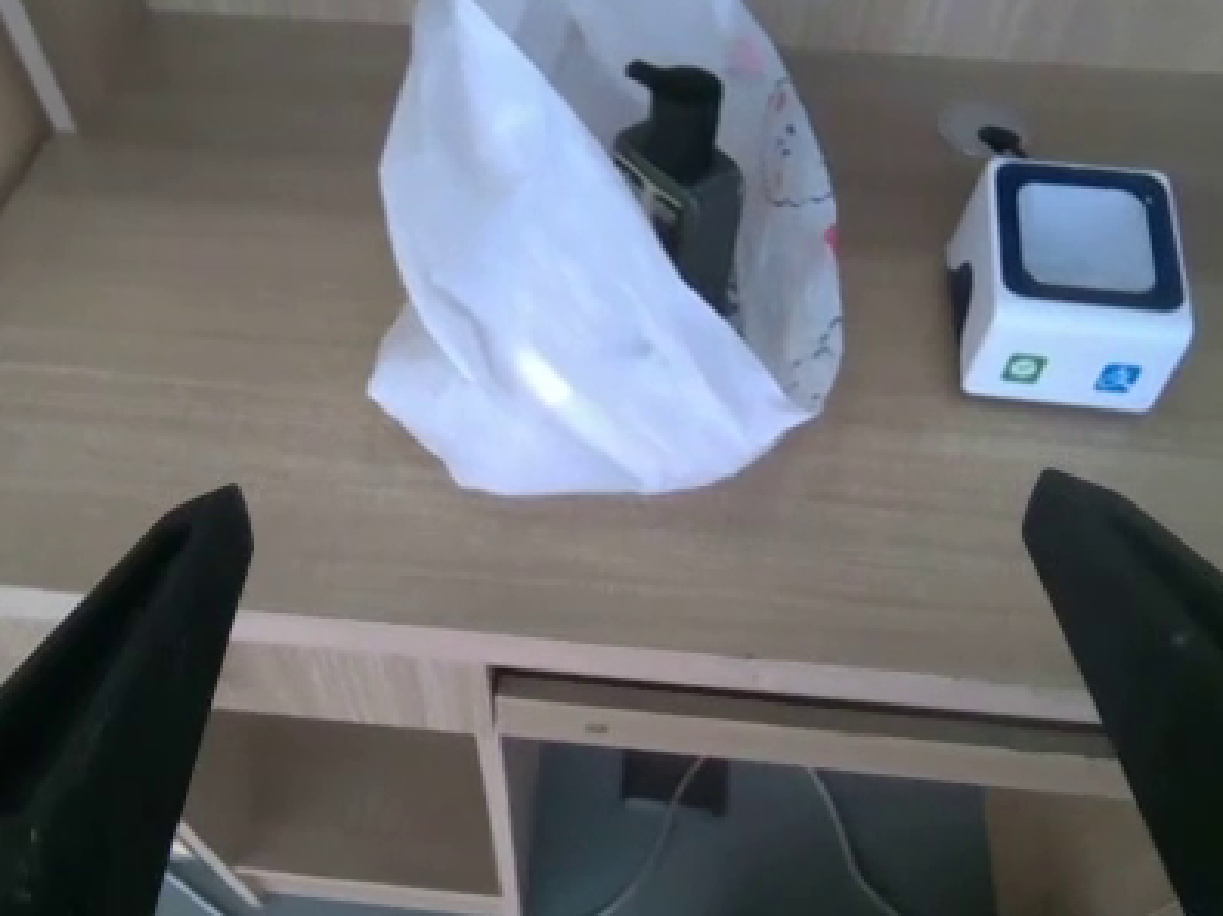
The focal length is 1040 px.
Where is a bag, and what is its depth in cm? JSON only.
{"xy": [571, 379], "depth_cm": 43.2}
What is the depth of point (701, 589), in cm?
44.7
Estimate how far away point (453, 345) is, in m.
0.440
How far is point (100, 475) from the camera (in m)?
0.480
